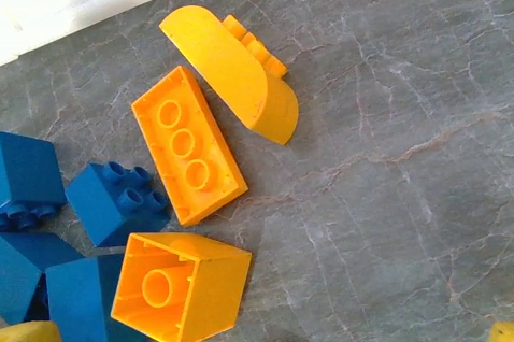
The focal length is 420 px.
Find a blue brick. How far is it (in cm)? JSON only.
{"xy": [113, 201], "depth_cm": 17.2}
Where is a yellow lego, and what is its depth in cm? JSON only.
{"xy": [180, 287], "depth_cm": 14.5}
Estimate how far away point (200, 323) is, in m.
0.147
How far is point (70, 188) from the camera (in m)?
0.183
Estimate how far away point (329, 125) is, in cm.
16.9
